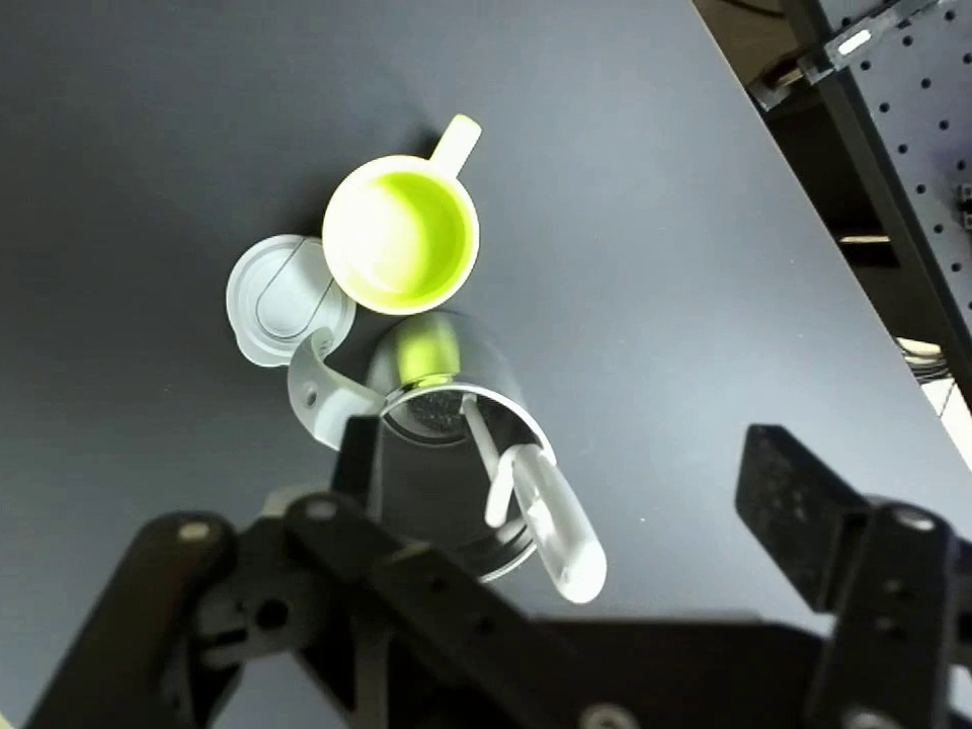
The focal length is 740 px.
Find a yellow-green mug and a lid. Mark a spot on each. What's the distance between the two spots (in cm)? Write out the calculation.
Yellow-green mug: pixel (398, 234), depth ≈ 48.6 cm
Lid: pixel (286, 300), depth ≈ 49.5 cm
Offset across the image ≈ 8.6 cm
Depth offset = 49.5 − 48.6 = 0.9 cm
Total distance = √(offset across the image² + depth offset²) = √(8.6² + 0.9²) = 8.6 cm
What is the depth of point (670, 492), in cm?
53.4
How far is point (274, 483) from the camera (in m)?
0.530
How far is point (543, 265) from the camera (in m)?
0.502
